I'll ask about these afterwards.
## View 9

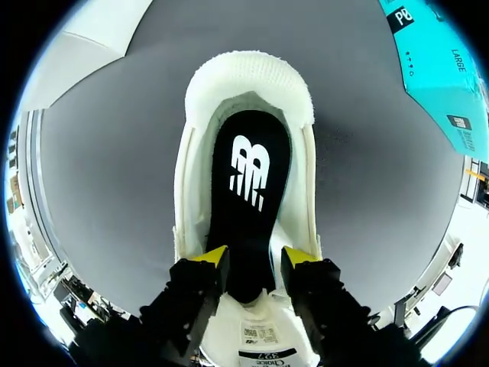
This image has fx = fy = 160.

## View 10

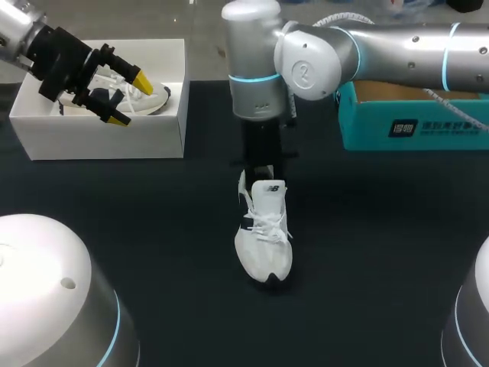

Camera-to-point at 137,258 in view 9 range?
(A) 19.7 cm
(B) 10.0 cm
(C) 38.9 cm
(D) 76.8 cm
A
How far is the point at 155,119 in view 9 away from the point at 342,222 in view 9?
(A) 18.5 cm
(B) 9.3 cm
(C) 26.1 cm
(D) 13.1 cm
C
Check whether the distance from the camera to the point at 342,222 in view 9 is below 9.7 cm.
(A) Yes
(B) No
B
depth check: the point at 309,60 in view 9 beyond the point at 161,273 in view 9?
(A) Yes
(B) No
B
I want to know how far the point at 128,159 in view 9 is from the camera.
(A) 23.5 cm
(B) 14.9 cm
B
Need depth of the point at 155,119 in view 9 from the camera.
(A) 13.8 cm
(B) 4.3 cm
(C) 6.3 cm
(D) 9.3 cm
A
